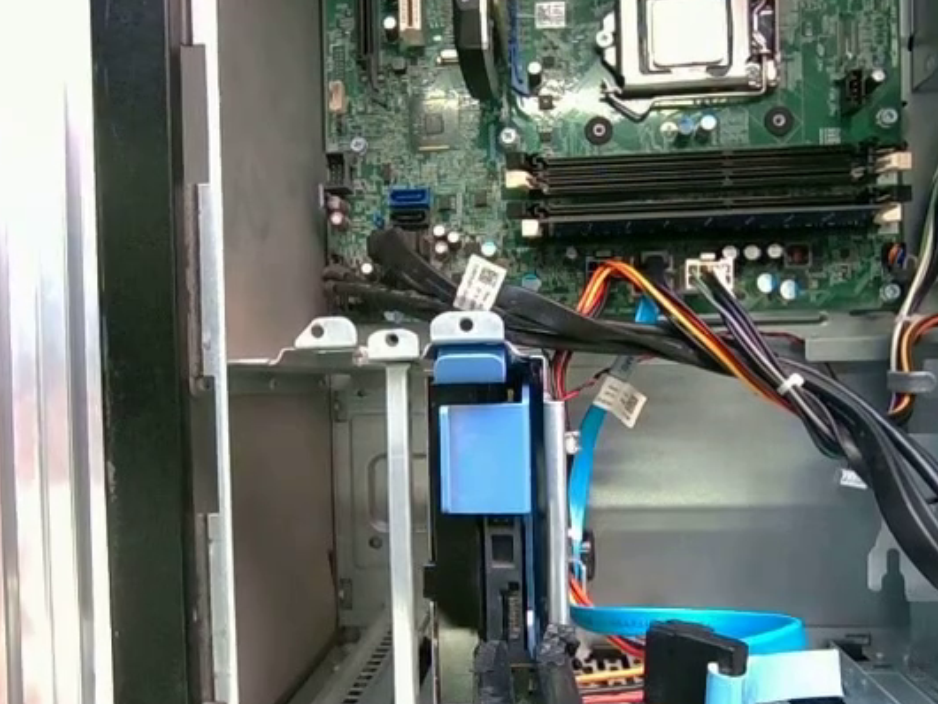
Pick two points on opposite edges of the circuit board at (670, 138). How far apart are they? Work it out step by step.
Physical size ≈ 24.3 cm
Endpoints: (328, 138), (901, 138)
Size in the image = 901 − 328 = 573 px
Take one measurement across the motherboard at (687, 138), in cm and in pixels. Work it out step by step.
Physical size ≈ 24.4 cm
Endpoints: (328, 138), (903, 138)
Size in the image = 903 − 328 = 575 px
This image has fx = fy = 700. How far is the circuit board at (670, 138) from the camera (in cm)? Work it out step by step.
Depth = focal length × physical size / size in the image = 700 × 24.3 / 573 = 29.7 cm
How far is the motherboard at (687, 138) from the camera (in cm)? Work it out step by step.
Depth = focal length × physical size / size in the image = 700 × 24.4 / 575 = 29.7 cm
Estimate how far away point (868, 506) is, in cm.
31.0
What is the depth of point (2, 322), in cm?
34.5
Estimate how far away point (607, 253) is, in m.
0.281
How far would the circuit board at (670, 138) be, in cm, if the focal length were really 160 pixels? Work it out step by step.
Depth = focal length × physical size / size in the image = 160 × 24.3 / 573 = 6.8 cm
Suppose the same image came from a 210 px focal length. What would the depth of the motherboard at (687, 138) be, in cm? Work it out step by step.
Depth = focal length × physical size / size in the image = 210 × 24.4 / 575 = 8.9 cm
